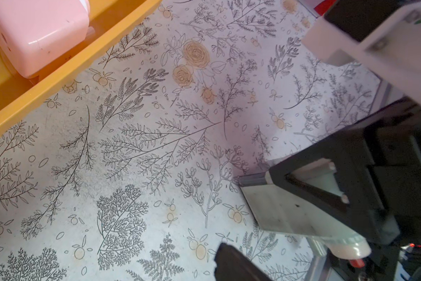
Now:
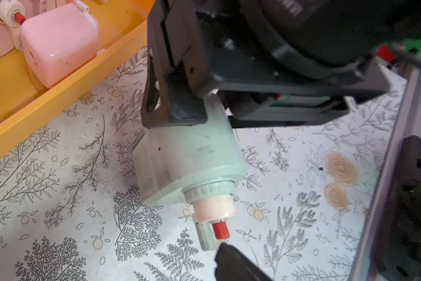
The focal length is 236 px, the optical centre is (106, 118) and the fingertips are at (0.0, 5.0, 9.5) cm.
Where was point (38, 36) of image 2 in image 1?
[13, 15]
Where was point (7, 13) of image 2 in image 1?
out of view
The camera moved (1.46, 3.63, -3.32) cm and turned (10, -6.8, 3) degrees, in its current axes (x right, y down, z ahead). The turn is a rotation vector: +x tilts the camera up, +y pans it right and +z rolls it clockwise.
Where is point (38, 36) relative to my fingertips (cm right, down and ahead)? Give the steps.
Same point in image 1: (13, 15)
Lens distortion: small
Corrected for the turn = (13, 15) rotated by (-10, 6.8, -3) degrees = (44, 68)
Shift in y = 68 - 36 = 32 px
Pixels from centre = 68 - 118 = -50 px
Depth = (focal length × move down - pixels from centre × move ahead) / shift = (236 × 3.63 - (-50) × (-3.32)) / 32 = (856.68 - 166) / 32 = 690.68 / 32 = 21.6 cm
Right of the camera ≈ -6.2 cm
Down from the camera ≈ -7.0 cm
From the fingertips = (right, down, depth) - fingertips = (-6.2, -7.0, 21.6) - (0.0, 5.0, 9.5) = (-6.2, -12.0, 12.1) cm
Between the fingers? no
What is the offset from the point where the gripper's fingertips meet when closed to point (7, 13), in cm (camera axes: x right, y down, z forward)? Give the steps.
Same point in image 1: out of view, so can't triangulate
Depth by eye ≈ 24.1 cm
Right of the camera ≈ -10.1 cm
Down from the camera ≈ -10.0 cm
From the fingertips = (right, down, depth) - fingertips = (-10.1, -10.0, 24.1) - (0.0, 5.0, 9.5) = (-10.1, -15.0, 14.6) cm
Between the fingers? no
